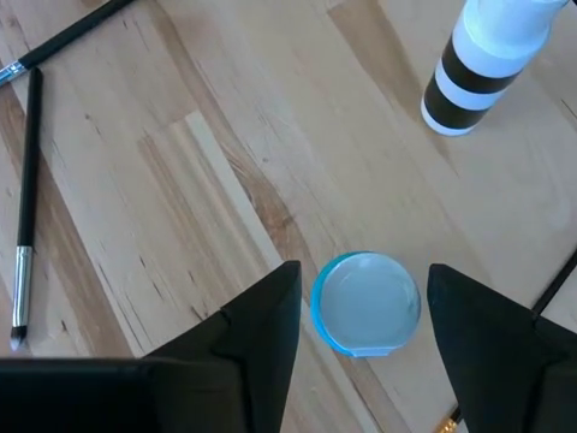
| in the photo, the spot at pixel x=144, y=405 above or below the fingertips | Below |
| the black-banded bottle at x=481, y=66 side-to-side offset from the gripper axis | 1.9 in right |
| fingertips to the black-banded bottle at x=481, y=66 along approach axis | 2.7 in |
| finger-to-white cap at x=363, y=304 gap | 0.4 in |
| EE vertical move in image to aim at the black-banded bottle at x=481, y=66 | Up |
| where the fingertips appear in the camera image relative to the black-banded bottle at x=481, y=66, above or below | Below |
